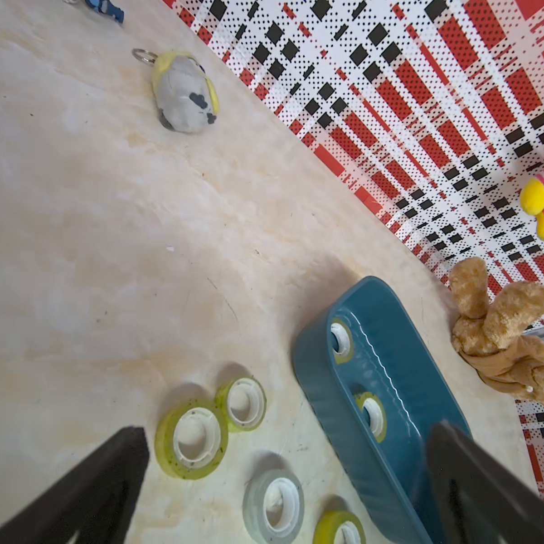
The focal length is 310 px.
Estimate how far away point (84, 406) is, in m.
0.193
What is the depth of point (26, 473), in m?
0.166
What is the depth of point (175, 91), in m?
0.296
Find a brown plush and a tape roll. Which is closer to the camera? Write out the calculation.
Brown plush: pixel (506, 356), depth ~ 53.9 cm
Tape roll: pixel (192, 429), depth ~ 23.0 cm
Compare the depths: 23.0 < 53.9
Closer: tape roll
